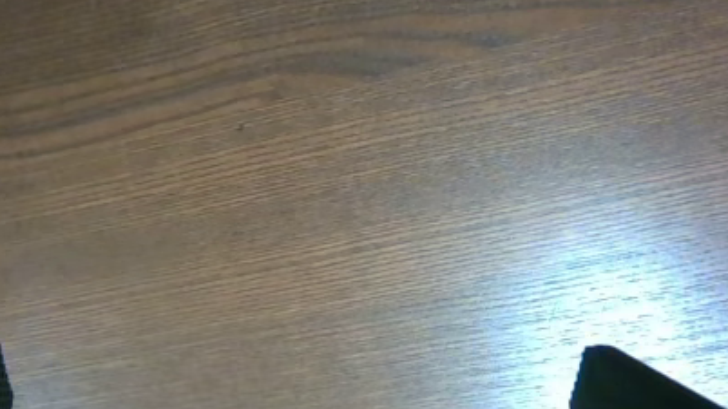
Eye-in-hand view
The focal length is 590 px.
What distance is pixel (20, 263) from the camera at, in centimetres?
25.5 centimetres
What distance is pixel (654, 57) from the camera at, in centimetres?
25.6 centimetres
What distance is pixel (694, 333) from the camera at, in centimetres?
28.6 centimetres
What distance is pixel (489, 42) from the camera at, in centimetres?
24.9 centimetres
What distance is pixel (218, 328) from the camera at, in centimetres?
26.9 centimetres
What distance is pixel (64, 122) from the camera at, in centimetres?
24.2 centimetres
